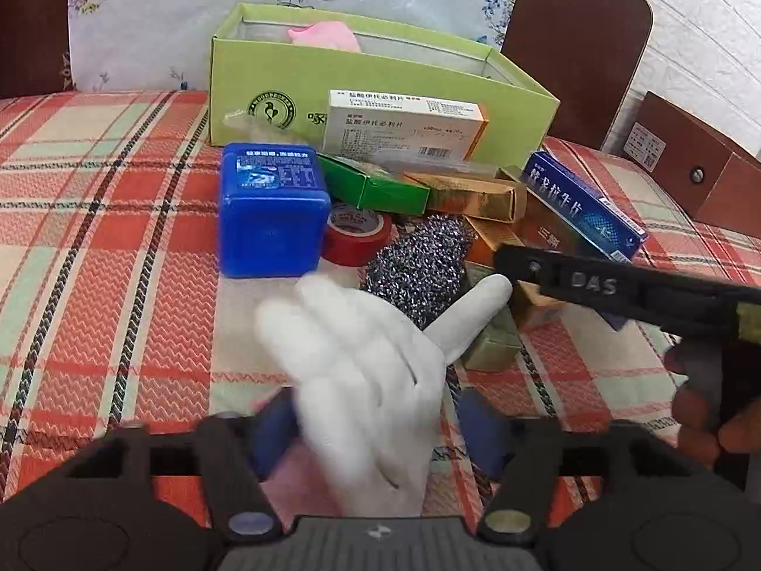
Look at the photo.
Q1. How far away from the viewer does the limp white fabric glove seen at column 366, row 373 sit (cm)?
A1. approximately 14.1 centimeters

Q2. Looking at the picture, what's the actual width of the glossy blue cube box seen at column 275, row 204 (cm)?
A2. approximately 5.3 centimeters

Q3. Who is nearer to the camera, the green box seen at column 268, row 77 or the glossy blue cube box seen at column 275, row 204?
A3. the glossy blue cube box

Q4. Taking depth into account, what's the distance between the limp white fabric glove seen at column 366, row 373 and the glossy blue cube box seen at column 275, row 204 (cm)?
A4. approximately 9.7 centimeters

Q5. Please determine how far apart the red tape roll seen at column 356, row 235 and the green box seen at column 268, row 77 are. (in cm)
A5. approximately 13.9 centimeters

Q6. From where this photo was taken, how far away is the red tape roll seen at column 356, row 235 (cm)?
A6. approximately 24.3 centimeters

